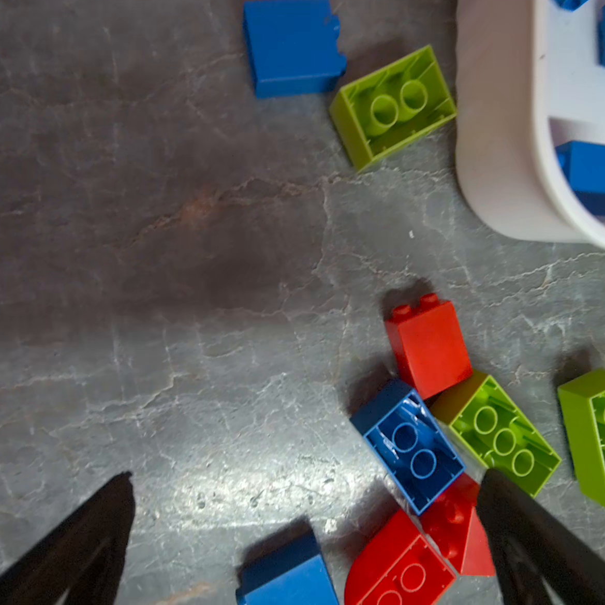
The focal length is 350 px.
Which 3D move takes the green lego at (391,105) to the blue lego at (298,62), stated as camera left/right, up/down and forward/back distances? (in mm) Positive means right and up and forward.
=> [-42, +15, -5]
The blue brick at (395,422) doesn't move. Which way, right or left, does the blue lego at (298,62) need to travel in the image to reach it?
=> right
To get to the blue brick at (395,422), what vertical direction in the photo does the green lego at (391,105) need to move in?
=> down
